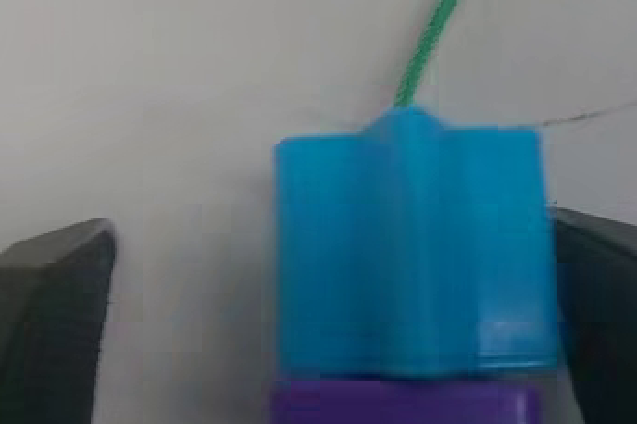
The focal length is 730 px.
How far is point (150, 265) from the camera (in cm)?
10.9
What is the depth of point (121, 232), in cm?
11.1
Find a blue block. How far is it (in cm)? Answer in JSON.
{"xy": [415, 237], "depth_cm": 7.6}
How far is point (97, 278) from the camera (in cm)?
9.3
